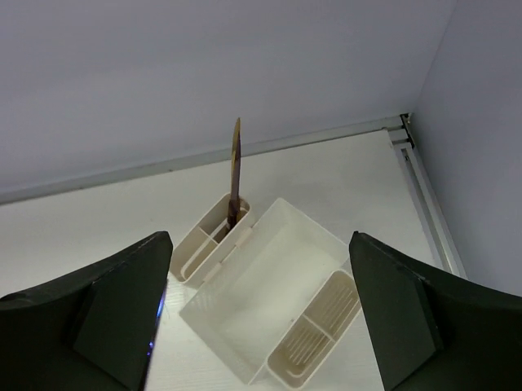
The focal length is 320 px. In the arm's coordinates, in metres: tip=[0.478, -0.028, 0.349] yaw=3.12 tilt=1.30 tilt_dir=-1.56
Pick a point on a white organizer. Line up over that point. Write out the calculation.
White organizer: at (274, 305)
Going straight down, the gripper lands at: (295, 310)
Offset right in the picture ≈ -0.030 m
Offset up in the picture ≈ 0.008 m
Picture right, in the arm's axes = (cos(yaw), sin(yaw)) = (cos(3.12), sin(3.12)) = (-1.000, 0.022)
Picture up, in the arm's axes = (-sin(yaw), cos(yaw)) = (-0.022, -1.000)
Move = offset right * picture right + offset up * picture up = -0.030 * (-1.000, 0.022) + 0.008 * (-0.022, -1.000) = (0.030, -0.009) m
Target = tip + move = (0.478, -0.028) + (0.030, -0.009) = (0.508, -0.037) m
Length of the move = sqrt(0.030^2 + (-0.009)^2) = 0.031 m
Lined up before the move (within 0.02 m)? 0.031 >= 0.02, so no
